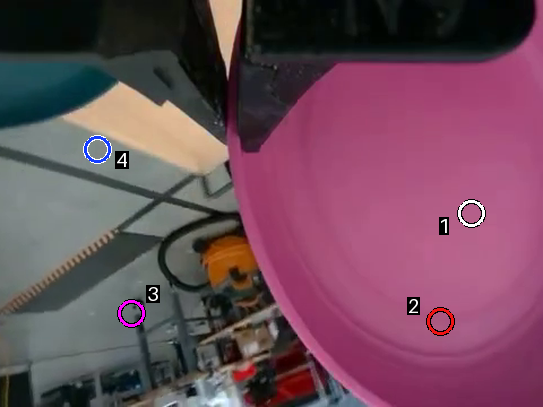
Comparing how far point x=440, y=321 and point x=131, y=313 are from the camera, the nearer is point x=440, y=321.
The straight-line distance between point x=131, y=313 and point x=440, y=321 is 4.1 m.
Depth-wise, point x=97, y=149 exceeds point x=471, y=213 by 1.6 m.
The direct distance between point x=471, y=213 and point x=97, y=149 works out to 1.8 m.
